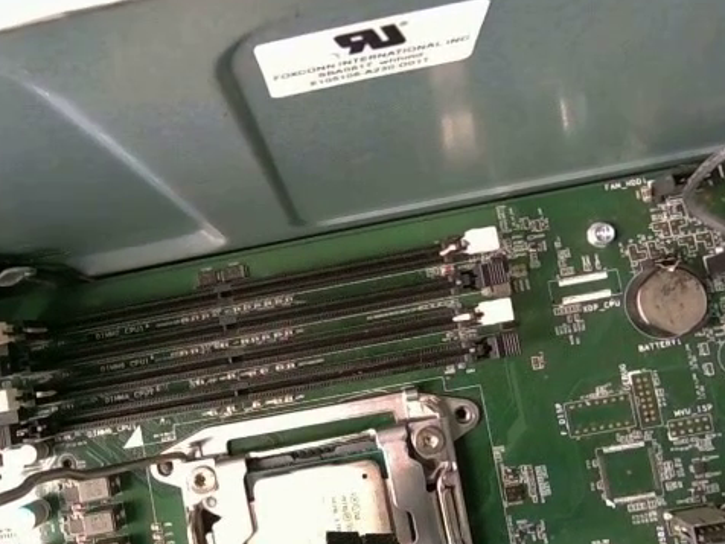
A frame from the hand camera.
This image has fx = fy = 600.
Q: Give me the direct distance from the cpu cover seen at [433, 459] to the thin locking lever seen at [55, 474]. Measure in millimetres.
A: roughly 118mm
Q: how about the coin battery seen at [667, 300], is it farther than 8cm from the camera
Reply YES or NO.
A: YES
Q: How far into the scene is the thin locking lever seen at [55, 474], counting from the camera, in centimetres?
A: roughly 17.9cm
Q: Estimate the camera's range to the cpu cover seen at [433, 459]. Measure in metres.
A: roughly 0.179m
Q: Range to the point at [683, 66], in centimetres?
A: roughly 11.6cm
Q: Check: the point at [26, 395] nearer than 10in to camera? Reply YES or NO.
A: YES
